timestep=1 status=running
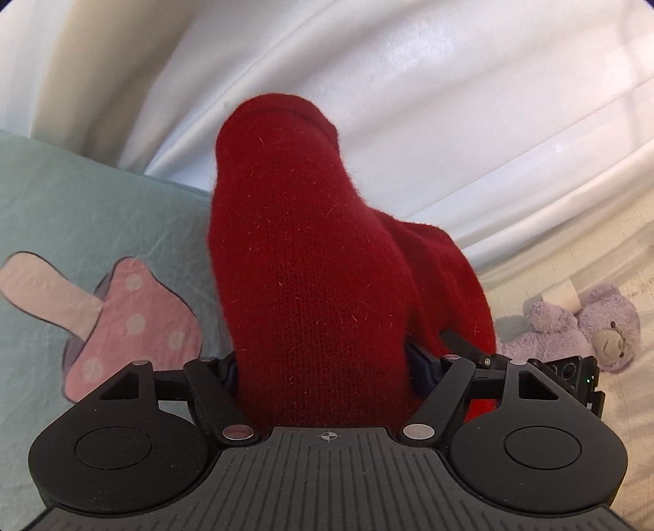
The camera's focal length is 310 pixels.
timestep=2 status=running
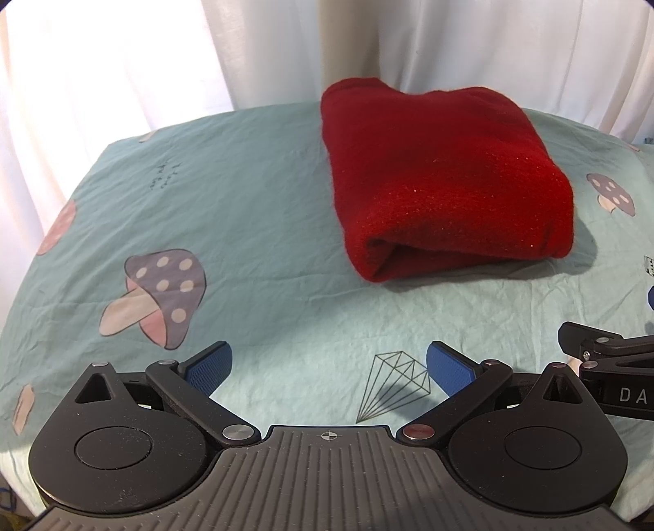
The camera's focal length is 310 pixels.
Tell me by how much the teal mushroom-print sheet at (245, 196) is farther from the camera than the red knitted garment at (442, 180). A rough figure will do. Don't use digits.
One hundred forty-six millimetres
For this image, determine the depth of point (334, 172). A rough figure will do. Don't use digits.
Two hundred fifty-nine millimetres
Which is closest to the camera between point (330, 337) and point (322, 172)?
Point (330, 337)
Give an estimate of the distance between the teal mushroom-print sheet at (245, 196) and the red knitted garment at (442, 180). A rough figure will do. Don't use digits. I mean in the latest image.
Two hundred thirty-one millimetres
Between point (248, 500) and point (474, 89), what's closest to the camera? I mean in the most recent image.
Point (248, 500)
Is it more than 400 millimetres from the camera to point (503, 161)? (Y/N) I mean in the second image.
N
